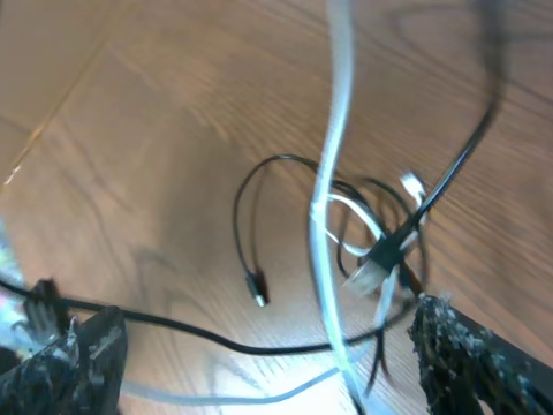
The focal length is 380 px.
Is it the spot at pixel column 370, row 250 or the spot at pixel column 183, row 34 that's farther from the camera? the spot at pixel column 183, row 34
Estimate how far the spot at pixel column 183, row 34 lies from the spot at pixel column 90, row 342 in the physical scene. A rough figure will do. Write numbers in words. seventy centimetres
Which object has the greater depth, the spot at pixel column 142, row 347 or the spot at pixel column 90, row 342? the spot at pixel column 142, row 347
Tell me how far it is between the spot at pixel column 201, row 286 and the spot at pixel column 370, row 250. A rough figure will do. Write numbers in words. twenty-three centimetres
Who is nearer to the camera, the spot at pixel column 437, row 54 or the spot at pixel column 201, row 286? the spot at pixel column 437, row 54
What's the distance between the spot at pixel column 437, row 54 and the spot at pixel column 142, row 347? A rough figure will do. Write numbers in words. fifty-two centimetres
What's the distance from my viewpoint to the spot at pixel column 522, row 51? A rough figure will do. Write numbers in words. thirty-eight centimetres
